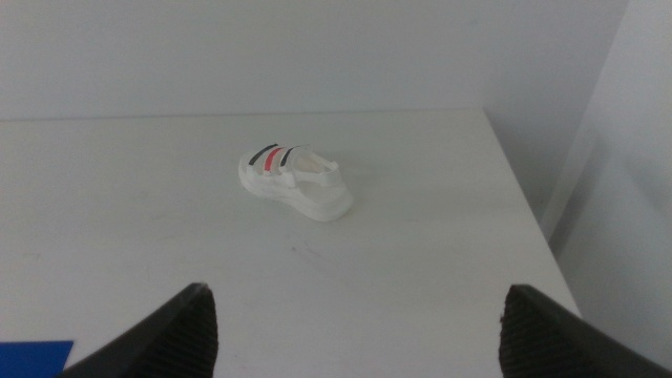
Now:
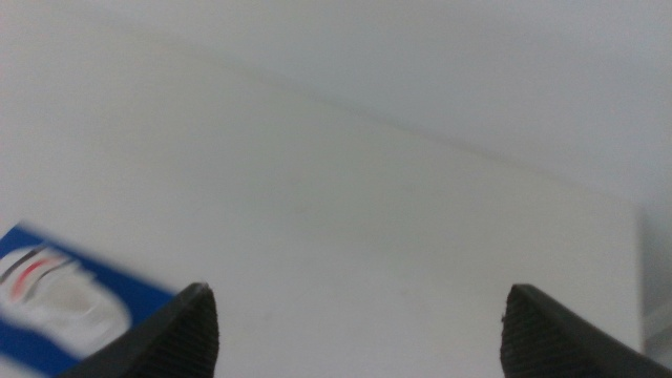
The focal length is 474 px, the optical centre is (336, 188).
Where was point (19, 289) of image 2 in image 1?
out of view
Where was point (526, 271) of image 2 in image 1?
[406, 185]
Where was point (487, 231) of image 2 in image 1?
[360, 165]
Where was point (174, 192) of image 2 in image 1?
[13, 235]
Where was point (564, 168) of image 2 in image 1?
[409, 90]
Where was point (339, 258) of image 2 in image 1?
[219, 236]
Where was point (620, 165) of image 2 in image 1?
[453, 68]
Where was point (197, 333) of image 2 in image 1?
on the gripper
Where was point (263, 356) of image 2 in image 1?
hidden
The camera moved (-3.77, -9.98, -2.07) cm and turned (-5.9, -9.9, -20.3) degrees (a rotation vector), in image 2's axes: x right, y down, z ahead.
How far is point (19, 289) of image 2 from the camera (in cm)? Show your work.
Same point in image 1: out of view, so can't triangulate
Depth by eye ≈ 37.8 cm
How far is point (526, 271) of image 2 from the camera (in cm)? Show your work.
Same point in image 1: (406, 185)
Lens distortion: small
Corrected for the turn = (406, 185) rotated by (5.9, 9.9, 20.3) degrees = (497, 176)
Shift in y = 176 − 271 = -95 px
Pixels from centre = 176 − 188 = -12 px
Depth = (focal length × move down − pixels from centre × move ahead) ÷ shift = (474 × (-9.98) − (-12) × (-2.07)) ÷ (-95) = (-4730.52 − 24.84) ÷ (-95) = -4755.36 ÷ (-95) = 50.1 cm
